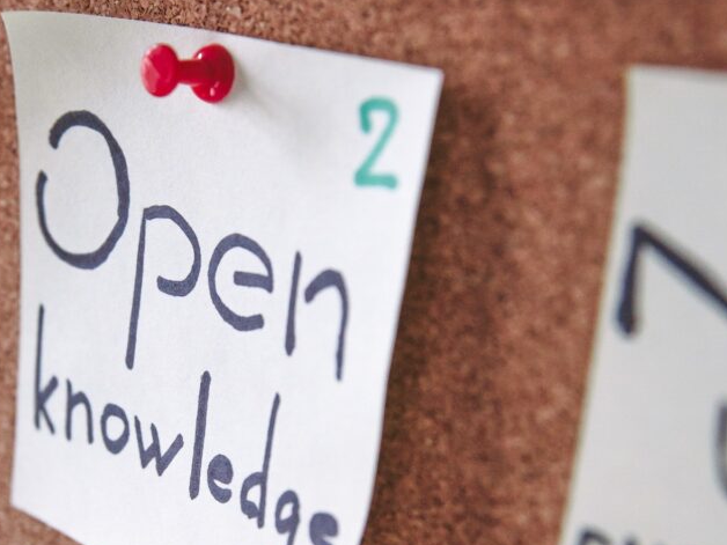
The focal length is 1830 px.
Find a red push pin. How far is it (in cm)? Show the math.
Pixel: (189, 73)
Opposite edges: (140, 68), (233, 74)
Size in the image = √((233 - 140)² + (74 - 68)²) = 93 px
Actual size ≈ 1.2 cm
Depth = focal length · actual size / size in the image = 1830 · 1.2 / 93 = 23.6 cm
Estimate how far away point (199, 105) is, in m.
0.242
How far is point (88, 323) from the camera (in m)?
0.262
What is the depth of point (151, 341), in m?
0.253
